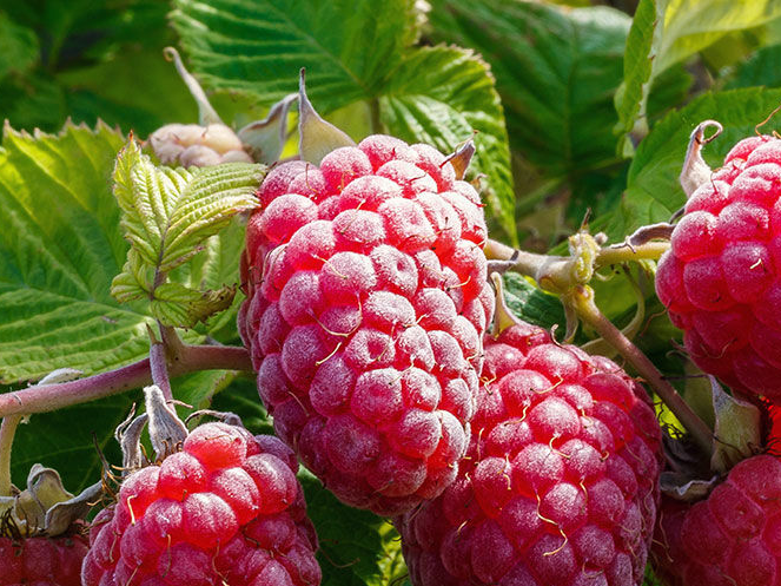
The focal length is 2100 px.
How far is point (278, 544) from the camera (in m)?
0.139
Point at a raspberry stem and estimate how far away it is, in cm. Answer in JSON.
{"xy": [93, 383], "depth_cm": 14.9}
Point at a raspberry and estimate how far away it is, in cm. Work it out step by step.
Location: (369, 316)
Edges: (359, 145), (379, 513)
Size in pixels = sqrt((379 - 359)^2 + (513 - 145)^2) = 369 px
Actual size: about 2.4 cm
Distance = focal length * actual size / size in pixels = 2100 * 2.4 / 369 = 13.7 cm
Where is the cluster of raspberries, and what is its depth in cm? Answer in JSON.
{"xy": [476, 471], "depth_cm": 14.6}
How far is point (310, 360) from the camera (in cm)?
13.8
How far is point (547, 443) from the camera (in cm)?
14.5
